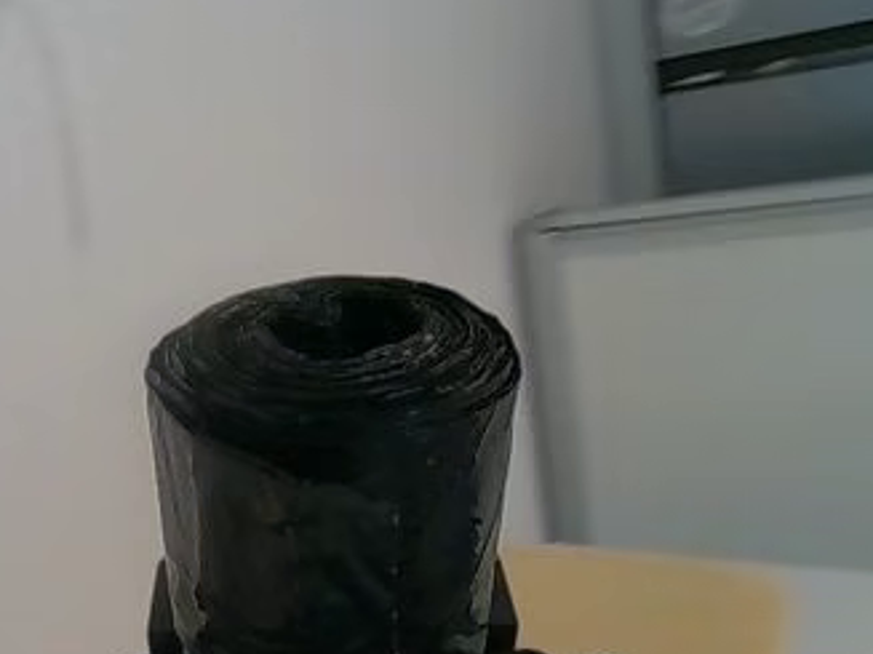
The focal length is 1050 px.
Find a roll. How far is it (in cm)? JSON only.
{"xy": [332, 415], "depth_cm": 11.9}
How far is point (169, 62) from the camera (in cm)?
50.0
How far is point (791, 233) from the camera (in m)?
0.801
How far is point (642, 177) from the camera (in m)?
1.156
